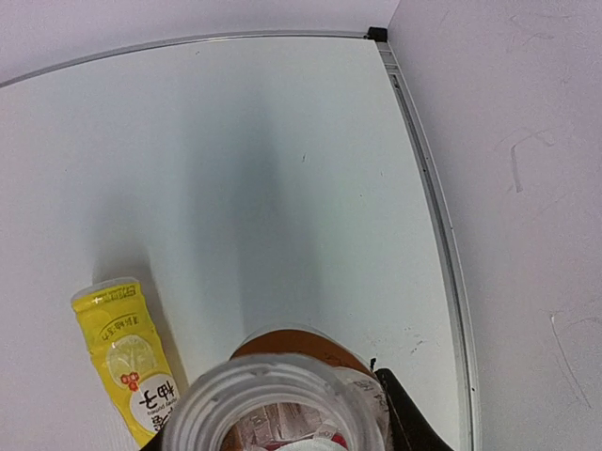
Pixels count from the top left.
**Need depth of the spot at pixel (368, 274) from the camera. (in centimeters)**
32.3 centimeters

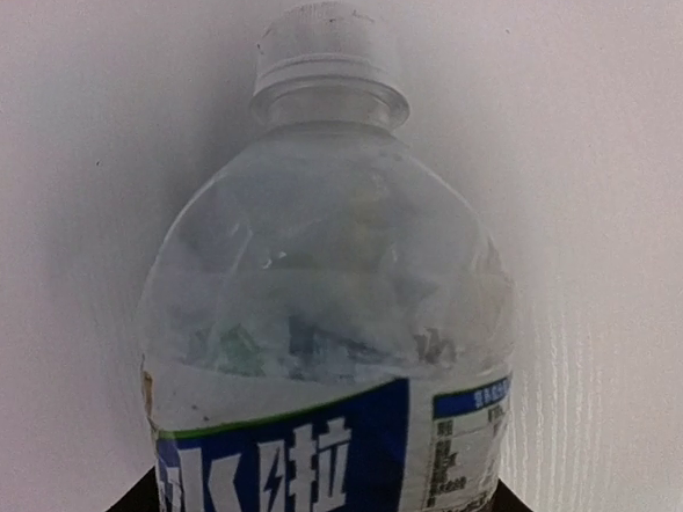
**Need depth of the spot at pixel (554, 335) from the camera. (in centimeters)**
10.6 centimeters

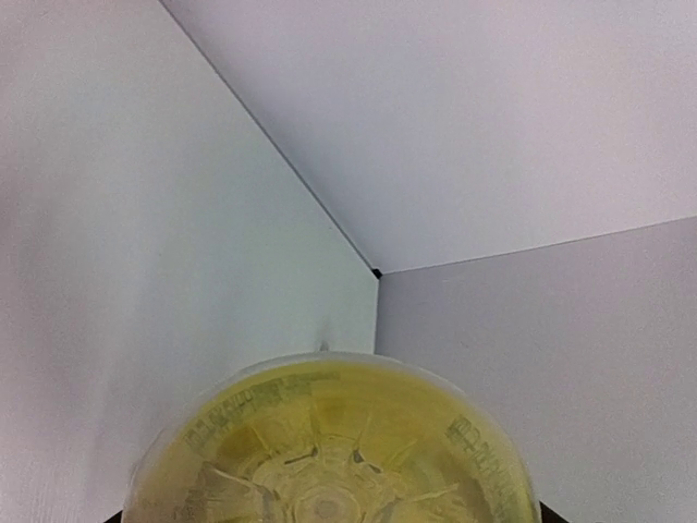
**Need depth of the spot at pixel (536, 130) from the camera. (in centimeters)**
55.3 centimeters

